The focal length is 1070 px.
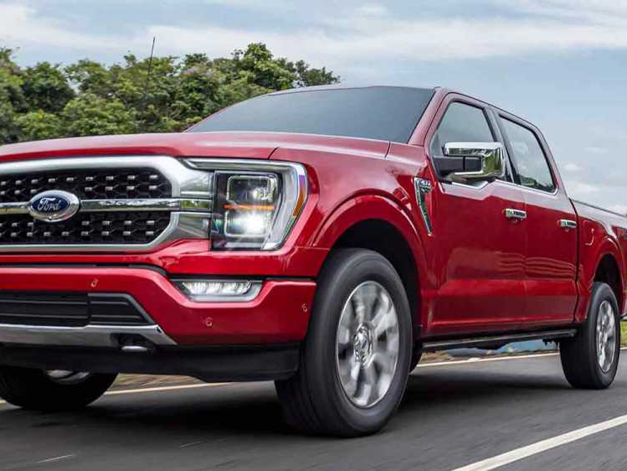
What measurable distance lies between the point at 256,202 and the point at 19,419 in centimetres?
187

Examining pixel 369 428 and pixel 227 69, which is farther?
pixel 227 69

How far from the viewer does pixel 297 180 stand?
4769mm

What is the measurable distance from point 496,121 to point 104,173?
3.47 metres

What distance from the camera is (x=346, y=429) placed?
5006 mm

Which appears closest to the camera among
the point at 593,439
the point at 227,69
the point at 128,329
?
the point at 128,329

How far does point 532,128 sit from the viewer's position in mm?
8345

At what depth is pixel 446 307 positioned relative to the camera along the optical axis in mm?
6055

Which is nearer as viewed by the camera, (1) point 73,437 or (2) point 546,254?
(1) point 73,437

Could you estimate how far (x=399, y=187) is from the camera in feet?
18.1

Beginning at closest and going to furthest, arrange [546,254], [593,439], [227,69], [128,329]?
[128,329] < [593,439] < [546,254] < [227,69]

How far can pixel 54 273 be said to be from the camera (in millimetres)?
4684

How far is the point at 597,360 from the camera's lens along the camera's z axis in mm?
8280

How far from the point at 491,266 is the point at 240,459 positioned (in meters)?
2.58

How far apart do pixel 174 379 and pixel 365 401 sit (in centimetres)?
313

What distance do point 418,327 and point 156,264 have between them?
1.86 meters

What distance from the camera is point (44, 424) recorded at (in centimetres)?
539

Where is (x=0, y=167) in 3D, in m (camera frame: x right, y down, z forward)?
(-1.51, -0.33, 5.13)

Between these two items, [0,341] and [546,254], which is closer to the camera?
[0,341]

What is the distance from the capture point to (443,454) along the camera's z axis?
15.8 ft

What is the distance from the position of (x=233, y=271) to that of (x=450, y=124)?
8.25ft

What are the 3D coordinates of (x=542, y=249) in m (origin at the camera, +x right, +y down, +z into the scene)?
(1.57, 0.09, 7.32)

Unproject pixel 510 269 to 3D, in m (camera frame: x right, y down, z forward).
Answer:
(1.25, 0.21, 6.78)
